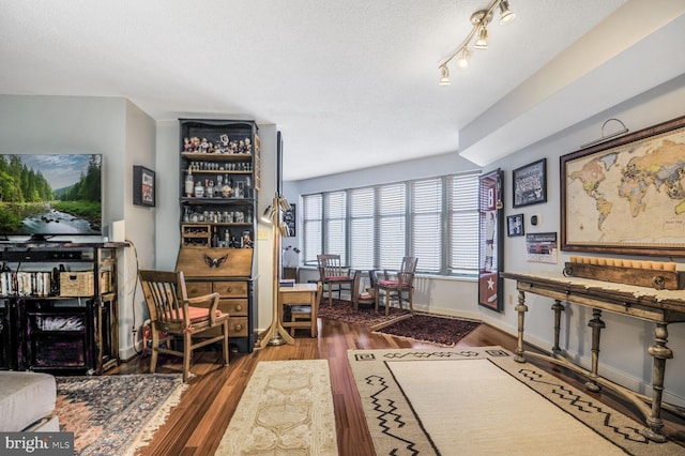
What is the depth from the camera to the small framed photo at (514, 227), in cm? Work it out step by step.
Edges: (515, 214), (515, 236)
Physical span parallel to the image plane ≈ 28.4 cm
Span in pixels = 236 - 214 = 22 px
Focal length ≈ 320 px
Depth = focal length × physical span / span in pixels = 320 × 28.4 / 22 = 413.1 cm
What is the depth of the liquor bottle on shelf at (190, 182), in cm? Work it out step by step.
Edges: (189, 168), (189, 197)
Physical span parallel to the image plane ≈ 33.5 cm
Span in pixels = 197 - 168 = 29 px
Depth = focal length × physical span / span in pixels = 320 × 33.5 / 29 = 369.7 cm
